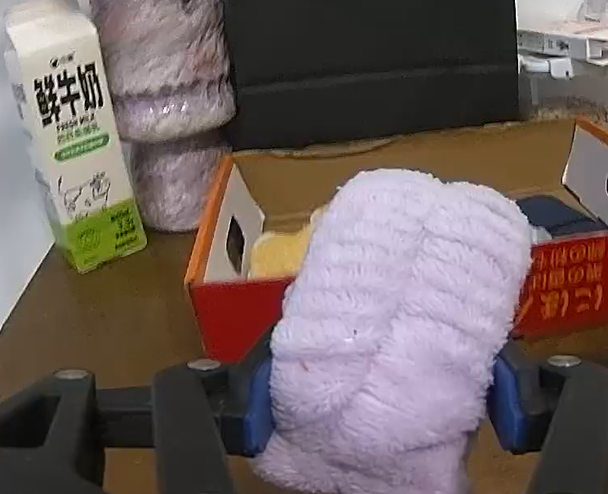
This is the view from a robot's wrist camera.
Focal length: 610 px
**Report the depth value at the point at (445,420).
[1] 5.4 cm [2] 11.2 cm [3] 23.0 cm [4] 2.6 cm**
[2] 11.2 cm

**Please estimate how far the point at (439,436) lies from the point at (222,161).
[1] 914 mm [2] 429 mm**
[2] 429 mm

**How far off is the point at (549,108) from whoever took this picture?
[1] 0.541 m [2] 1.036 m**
[1] 0.541 m

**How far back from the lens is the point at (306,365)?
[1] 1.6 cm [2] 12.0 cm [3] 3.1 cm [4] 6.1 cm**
[2] 12.0 cm

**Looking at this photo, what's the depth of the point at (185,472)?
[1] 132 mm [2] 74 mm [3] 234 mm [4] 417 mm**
[2] 74 mm

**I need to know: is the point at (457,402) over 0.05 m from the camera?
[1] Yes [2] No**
[1] Yes

